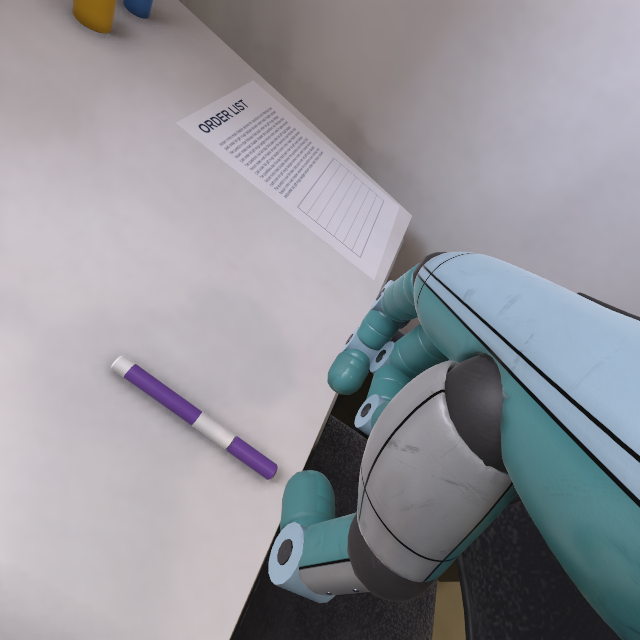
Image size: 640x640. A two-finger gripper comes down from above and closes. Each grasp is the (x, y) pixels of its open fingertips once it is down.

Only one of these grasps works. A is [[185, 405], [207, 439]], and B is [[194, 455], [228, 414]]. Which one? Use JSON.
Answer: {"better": "B", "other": "too_narrow"}

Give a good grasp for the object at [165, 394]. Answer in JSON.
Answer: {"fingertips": [[181, 441], [209, 403]]}

